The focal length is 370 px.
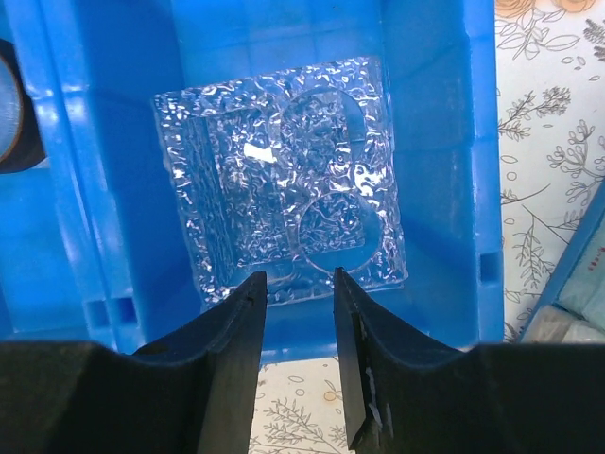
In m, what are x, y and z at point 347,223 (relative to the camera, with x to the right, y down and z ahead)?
(0.020, -0.003, 0.170)

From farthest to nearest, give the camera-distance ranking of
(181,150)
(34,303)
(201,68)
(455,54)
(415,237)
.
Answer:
1. (34,303)
2. (201,68)
3. (415,237)
4. (181,150)
5. (455,54)

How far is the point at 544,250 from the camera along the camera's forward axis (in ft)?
0.83

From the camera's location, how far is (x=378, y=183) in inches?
6.49

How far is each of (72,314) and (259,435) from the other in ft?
0.54

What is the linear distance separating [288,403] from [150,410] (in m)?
0.26

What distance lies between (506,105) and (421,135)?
0.10 metres

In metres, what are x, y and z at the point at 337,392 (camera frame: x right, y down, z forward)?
(0.026, 0.120, 0.275)

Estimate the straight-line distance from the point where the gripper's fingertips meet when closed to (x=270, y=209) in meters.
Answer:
0.04

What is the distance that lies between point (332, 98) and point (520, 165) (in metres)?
0.16

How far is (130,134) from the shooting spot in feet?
0.50

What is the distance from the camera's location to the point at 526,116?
9.33 inches

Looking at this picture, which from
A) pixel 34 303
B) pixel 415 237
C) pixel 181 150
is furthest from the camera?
pixel 34 303

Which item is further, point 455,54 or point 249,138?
point 249,138

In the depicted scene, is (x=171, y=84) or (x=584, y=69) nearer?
(x=171, y=84)

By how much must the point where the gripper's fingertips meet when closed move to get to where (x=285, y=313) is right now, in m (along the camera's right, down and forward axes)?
(-0.009, 0.033, 0.085)

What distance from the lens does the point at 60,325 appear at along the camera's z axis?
0.26 metres

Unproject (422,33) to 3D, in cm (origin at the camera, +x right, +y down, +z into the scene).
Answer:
(5.2, -8.7, 16.2)

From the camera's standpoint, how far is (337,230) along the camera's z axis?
0.17m

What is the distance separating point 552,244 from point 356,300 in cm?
21.3

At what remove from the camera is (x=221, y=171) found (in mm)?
160

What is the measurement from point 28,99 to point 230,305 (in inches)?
5.99

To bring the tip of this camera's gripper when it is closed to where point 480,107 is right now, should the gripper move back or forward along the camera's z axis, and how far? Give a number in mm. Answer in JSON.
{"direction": "back", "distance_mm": 21}

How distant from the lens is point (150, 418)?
46mm

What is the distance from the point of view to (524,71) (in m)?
0.23

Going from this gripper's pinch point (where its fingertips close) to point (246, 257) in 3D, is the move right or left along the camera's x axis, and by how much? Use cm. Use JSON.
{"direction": "left", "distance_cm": 2.4}

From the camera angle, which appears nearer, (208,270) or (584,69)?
(208,270)
